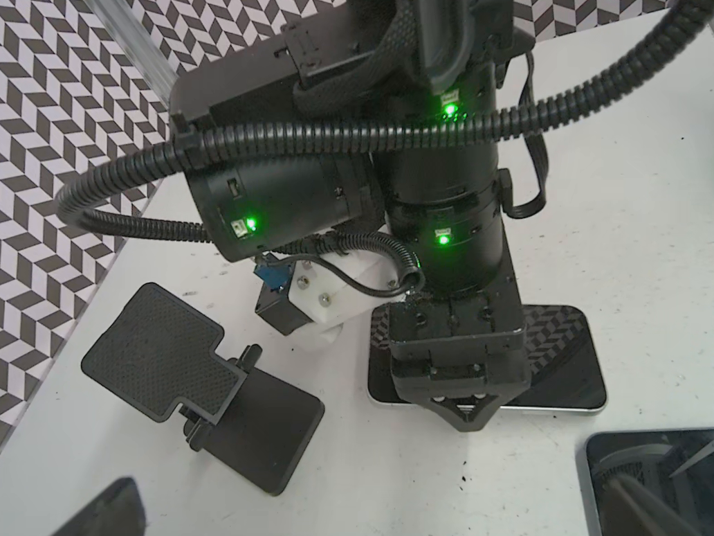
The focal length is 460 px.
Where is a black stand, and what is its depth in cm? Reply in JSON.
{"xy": [251, 418], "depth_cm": 36.3}
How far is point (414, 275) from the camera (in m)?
0.218
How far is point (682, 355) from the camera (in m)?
0.285
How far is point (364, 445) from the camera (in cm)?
32.4
